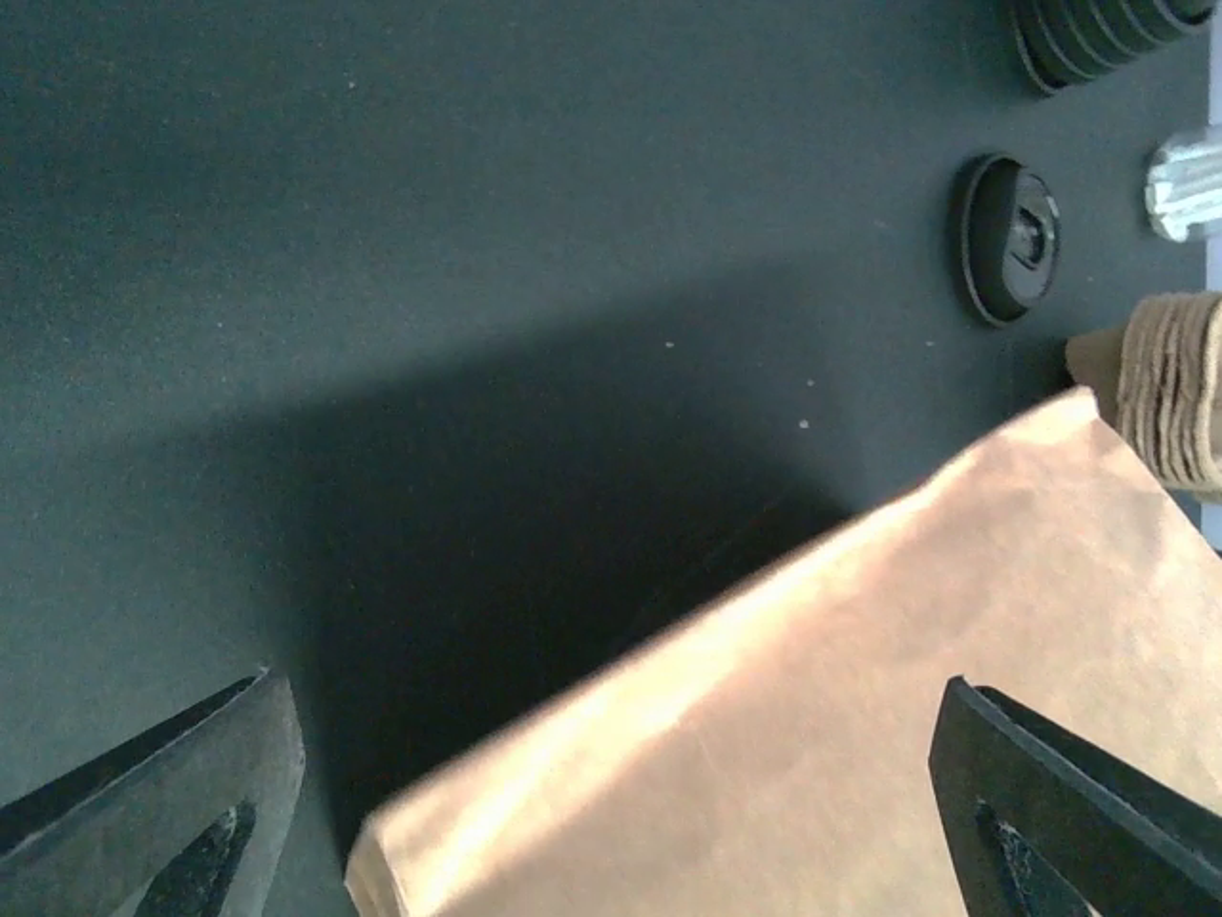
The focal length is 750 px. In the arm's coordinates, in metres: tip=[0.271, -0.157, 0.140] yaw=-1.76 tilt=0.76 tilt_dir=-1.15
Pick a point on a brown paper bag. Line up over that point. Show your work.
Brown paper bag: pixel (736, 772)
Where the gripper would land: (322, 570)
Gap right in the image ≈ 0.051 m
Gap up in the image ≈ -0.031 m
Image right, in the arm's axes = (cos(yaw), sin(yaw)) = (cos(-1.76), sin(-1.76)) = (-0.188, -0.982)
Image up, in the arm's axes = (-sin(yaw), cos(yaw)) = (0.982, -0.188)
Move = gap right × image right + gap up × image up = 0.051 × (-0.188, -0.982) + (-0.031) × (0.982, -0.188) = (-0.040, -0.044) m
New position = tip + move = (0.271, -0.157) + (-0.040, -0.044) = (0.231, -0.201) m
Distance to move = √((-0.040)² + (-0.044)²) = 0.059 m
Already lined up (within 0.02 m)? 0.059 ≥ 0.02, so no
